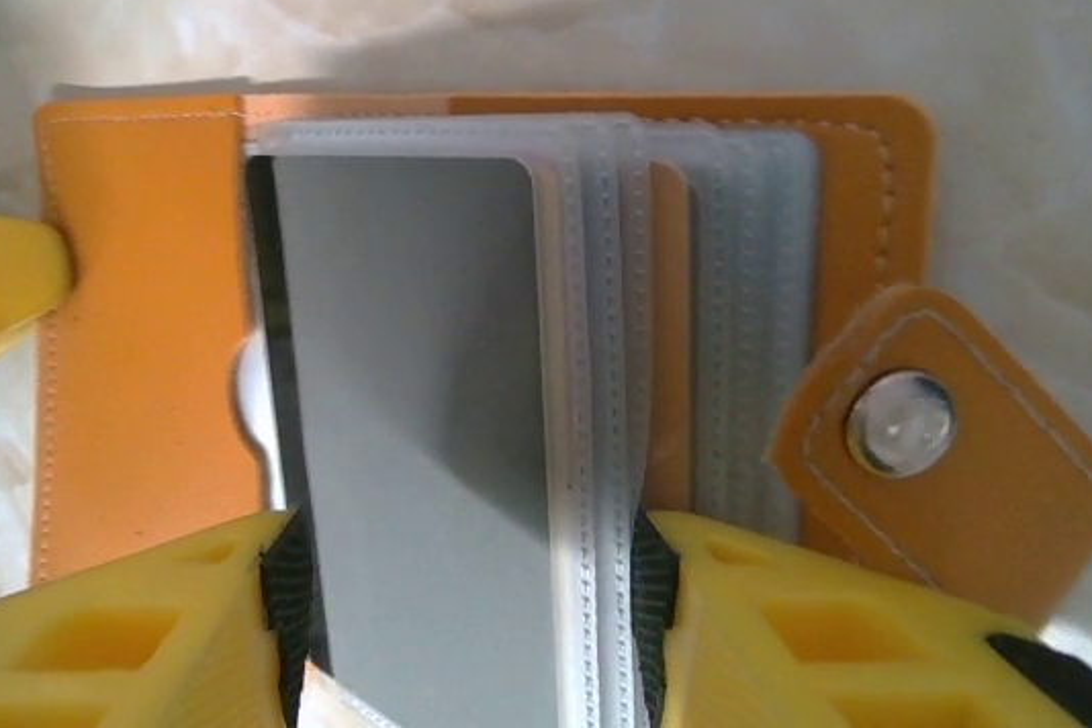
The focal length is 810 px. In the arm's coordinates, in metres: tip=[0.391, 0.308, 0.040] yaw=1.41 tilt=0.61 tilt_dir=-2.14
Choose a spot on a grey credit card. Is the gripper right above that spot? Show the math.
Grey credit card: at (416, 401)
Spot straight below the gripper: (496, 527)
Offset right in the image ≈ -0.012 m
Offset up in the image ≈ 0.013 m
Image right, in the arm's axes = (cos(yaw), sin(yaw)) = (cos(1.41), sin(1.41)) = (0.160, 0.987)
Image up, in the arm's axes = (-sin(yaw), cos(yaw)) = (-0.987, 0.160)
Move = offset right × image right + offset up × image up = -0.012 × (0.160, 0.987) + 0.013 × (-0.987, 0.160) = (-0.015, -0.010) m
New position = tip + move = (0.391, 0.308) + (-0.015, -0.010) = (0.376, 0.298) m
Distance to move = √((-0.015)² + (-0.010)²) = 0.018 m
Lined up (within 0.02 m)? 0.018 < 0.02, so yes
